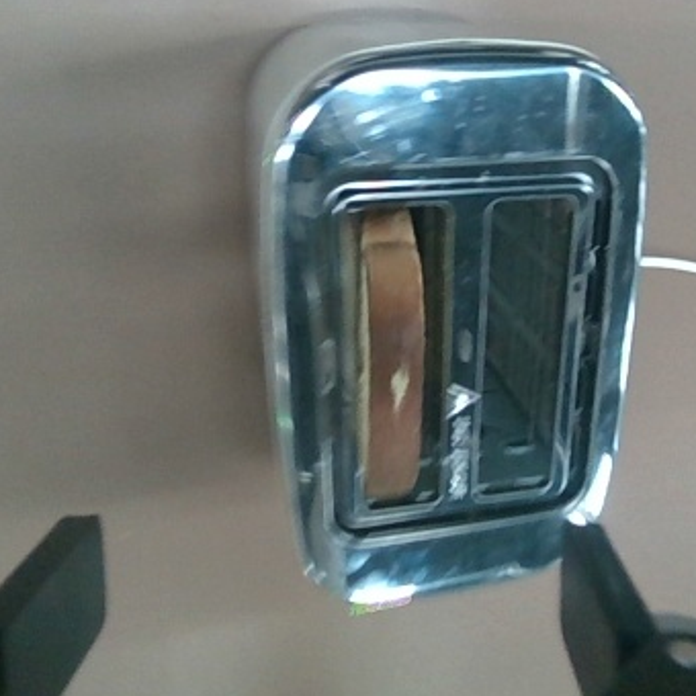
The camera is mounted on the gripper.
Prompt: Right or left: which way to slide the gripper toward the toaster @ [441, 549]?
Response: right

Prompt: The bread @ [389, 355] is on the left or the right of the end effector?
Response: right

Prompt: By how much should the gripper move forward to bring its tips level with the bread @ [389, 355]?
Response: about 15.0 centimetres

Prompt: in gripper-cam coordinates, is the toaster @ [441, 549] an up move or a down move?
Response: down

